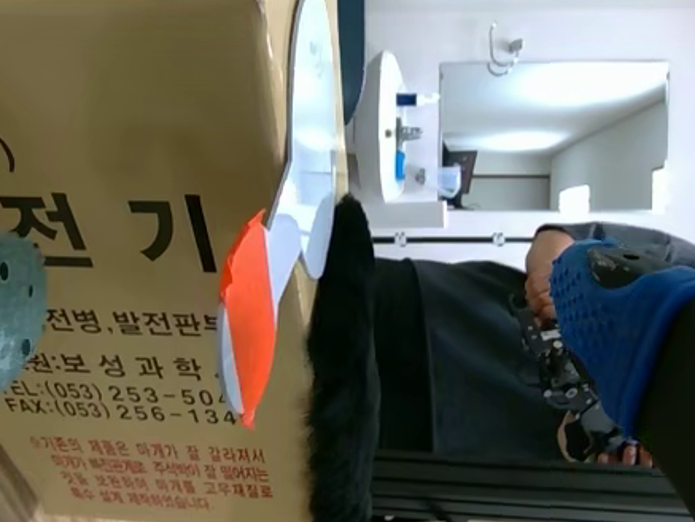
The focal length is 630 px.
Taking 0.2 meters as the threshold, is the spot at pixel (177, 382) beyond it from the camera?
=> Nope.
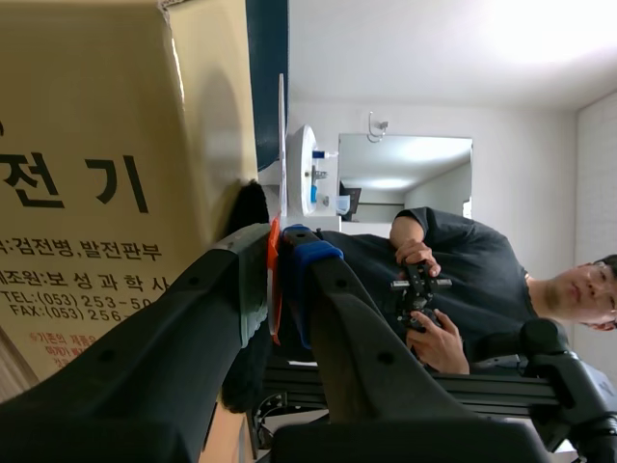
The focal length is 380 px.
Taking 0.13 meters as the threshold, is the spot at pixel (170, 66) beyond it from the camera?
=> Nope.
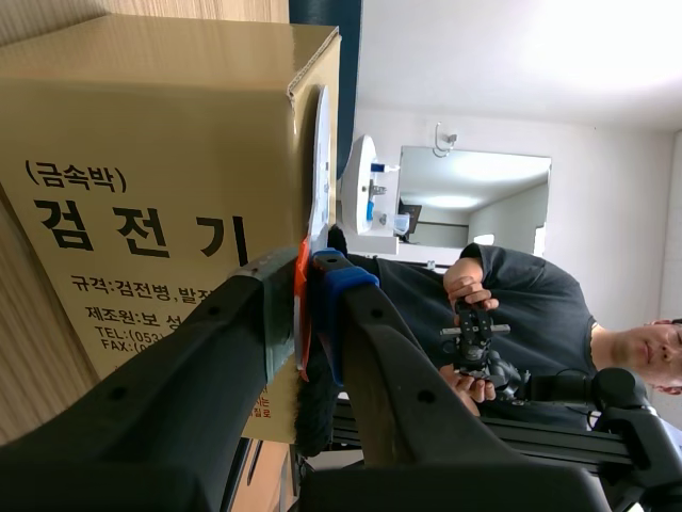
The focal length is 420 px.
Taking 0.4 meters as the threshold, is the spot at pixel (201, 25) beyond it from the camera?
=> Nope.
